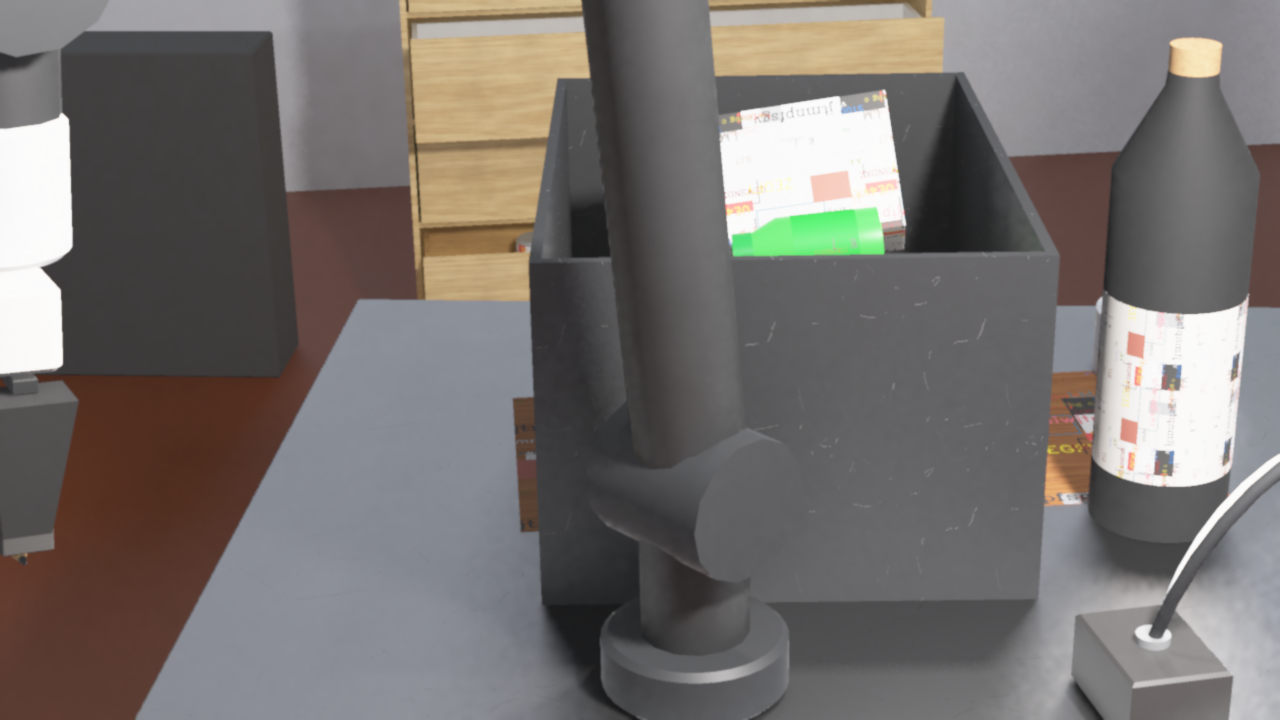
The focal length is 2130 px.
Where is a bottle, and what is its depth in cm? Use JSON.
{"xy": [1173, 309], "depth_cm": 129.0}
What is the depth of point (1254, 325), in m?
1.689
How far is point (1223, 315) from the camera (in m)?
1.295
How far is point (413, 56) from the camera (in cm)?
304.3
